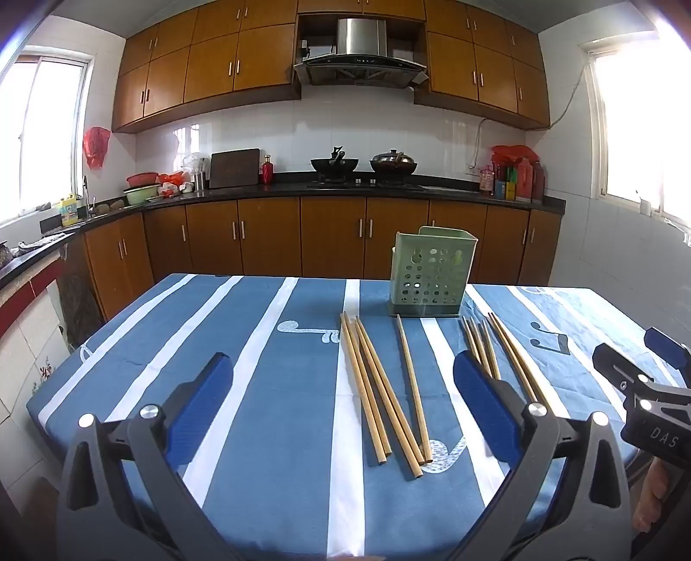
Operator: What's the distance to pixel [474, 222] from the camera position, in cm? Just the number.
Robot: 149.5
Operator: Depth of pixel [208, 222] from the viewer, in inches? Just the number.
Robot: 56.7
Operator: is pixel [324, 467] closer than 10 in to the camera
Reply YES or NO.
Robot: YES
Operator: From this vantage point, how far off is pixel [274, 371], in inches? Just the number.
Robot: 12.0
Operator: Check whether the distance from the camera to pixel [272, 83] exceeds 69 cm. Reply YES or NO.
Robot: YES
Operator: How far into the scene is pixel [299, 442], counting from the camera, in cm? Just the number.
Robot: 21.2
